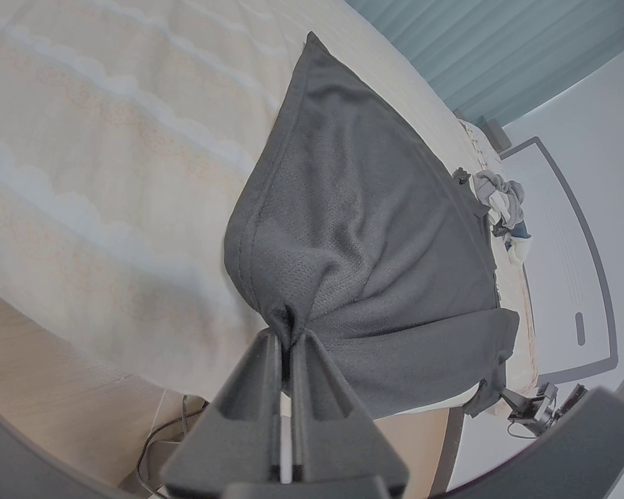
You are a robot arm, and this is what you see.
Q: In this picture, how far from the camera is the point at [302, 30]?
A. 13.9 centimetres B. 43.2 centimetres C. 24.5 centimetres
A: C.
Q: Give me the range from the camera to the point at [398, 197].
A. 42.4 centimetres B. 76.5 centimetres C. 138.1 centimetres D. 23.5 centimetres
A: D.
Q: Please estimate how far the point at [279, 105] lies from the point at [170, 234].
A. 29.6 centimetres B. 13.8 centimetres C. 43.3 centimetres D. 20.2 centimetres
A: B.
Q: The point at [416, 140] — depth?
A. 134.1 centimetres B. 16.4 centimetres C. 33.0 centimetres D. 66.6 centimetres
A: C.
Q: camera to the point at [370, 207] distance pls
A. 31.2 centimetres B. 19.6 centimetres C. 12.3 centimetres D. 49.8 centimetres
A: B.
